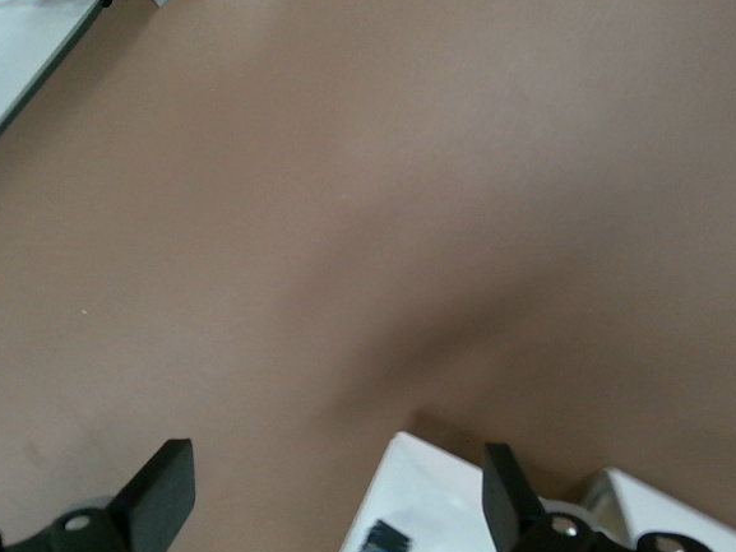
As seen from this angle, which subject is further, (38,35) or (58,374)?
(58,374)

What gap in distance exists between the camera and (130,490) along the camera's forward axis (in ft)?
0.39

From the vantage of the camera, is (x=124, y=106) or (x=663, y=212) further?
(x=124, y=106)

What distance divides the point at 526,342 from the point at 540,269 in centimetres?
6.5

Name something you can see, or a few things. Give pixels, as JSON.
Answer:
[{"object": "drawer", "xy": [449, 492]}]

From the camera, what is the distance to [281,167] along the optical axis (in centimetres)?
44.9

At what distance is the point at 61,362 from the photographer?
57.0 cm

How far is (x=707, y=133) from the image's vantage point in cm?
35.6

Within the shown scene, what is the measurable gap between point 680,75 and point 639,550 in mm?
368

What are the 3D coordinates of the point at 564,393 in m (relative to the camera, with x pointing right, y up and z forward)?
(0.171, -0.102, 0.425)

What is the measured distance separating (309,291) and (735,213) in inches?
13.89

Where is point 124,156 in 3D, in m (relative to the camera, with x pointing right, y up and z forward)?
(-0.241, 0.119, 0.490)

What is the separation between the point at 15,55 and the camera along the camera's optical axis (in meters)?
0.49

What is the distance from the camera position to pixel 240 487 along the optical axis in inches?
21.26

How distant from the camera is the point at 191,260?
0.49 meters

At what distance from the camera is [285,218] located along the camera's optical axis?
459 millimetres

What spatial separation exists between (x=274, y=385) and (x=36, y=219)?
0.32 metres

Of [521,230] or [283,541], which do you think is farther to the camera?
[283,541]
